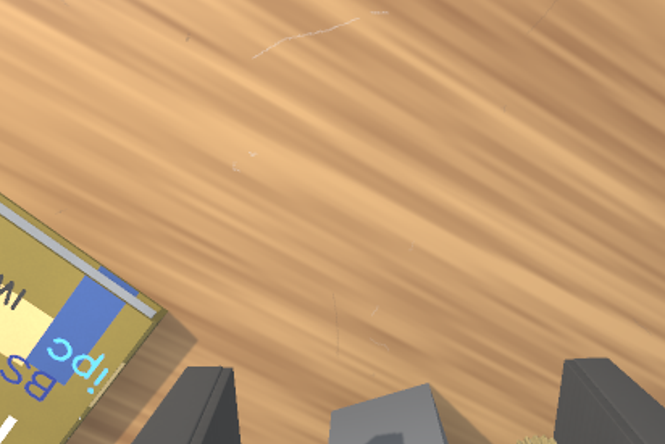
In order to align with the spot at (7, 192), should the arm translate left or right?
left
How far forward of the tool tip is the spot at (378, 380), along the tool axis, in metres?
0.054m
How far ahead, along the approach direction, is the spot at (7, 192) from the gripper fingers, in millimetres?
59mm
